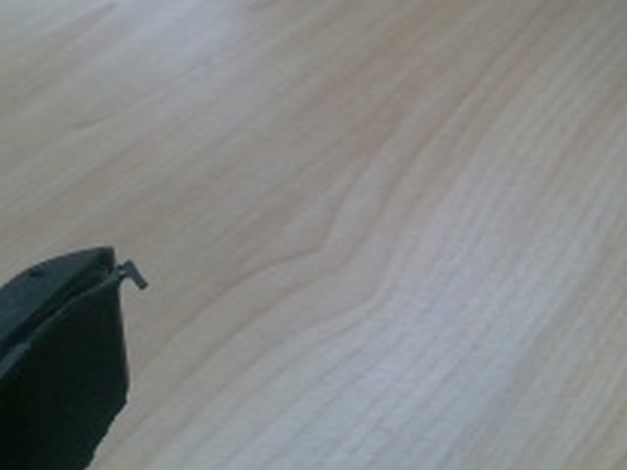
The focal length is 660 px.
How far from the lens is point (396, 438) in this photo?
0.598 ft

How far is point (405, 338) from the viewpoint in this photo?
198 mm

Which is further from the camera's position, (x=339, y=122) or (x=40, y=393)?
(x=339, y=122)

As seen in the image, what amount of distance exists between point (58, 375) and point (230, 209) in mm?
156

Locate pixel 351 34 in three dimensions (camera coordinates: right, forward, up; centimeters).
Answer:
(1.6, 27.5, 8.4)

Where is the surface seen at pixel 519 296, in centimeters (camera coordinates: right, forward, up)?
(6.5, 20.2, -1.9)

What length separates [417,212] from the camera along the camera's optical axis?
8.79 inches

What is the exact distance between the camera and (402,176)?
23.2 centimetres

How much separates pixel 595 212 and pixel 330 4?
146 millimetres

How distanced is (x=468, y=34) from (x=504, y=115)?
47mm

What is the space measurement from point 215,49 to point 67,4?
79 millimetres

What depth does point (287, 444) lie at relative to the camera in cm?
18.4

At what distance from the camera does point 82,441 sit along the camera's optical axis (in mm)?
81

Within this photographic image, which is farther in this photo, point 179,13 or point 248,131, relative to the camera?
point 179,13

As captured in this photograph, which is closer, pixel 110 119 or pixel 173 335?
pixel 173 335

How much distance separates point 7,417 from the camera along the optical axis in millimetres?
67

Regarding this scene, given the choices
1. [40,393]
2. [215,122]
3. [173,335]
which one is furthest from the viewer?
[215,122]

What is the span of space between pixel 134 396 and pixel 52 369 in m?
0.128

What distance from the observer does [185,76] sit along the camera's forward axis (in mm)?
269

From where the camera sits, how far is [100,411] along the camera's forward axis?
85mm

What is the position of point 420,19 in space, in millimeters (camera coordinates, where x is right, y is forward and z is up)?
(46, 277, 92)

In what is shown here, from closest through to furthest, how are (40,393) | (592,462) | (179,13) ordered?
(40,393) < (592,462) < (179,13)
